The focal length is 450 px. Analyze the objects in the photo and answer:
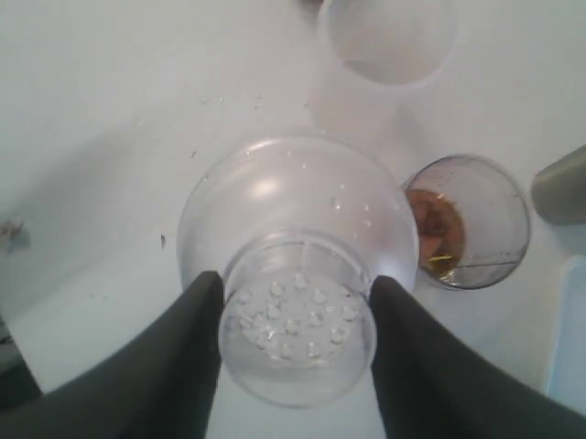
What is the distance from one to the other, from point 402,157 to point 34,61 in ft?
1.230

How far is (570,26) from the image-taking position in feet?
1.633

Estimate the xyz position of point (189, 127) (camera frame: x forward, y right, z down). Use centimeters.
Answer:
(44.3, -10.0, -7.1)

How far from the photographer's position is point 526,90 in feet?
1.561

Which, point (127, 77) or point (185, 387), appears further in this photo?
point (127, 77)

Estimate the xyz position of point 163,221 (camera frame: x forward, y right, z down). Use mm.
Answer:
(423, -120, 21)

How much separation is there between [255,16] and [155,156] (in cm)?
18.0

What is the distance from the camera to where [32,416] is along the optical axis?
0.063 meters

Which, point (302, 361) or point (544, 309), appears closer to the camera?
point (302, 361)

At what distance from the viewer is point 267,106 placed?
453 mm

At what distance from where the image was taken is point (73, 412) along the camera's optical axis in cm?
6.4

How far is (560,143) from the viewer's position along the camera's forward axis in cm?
46.5

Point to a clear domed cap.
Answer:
(298, 264)

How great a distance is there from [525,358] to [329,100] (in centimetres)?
30.5

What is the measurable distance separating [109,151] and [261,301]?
1.254 feet

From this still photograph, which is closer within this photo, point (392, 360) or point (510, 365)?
point (392, 360)

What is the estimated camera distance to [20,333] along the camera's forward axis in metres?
0.394

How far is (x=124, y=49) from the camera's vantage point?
0.456m
